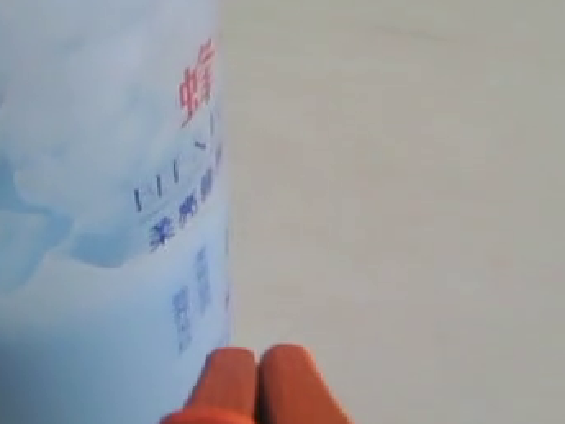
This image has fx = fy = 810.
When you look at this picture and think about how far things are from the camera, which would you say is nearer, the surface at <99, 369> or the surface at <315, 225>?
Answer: The surface at <99, 369>
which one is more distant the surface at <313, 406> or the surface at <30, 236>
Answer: The surface at <30, 236>
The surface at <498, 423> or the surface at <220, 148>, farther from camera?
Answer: The surface at <498, 423>
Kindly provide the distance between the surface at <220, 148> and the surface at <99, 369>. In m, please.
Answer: Approximately 0.054 metres
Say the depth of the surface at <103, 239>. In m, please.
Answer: Approximately 0.145 metres
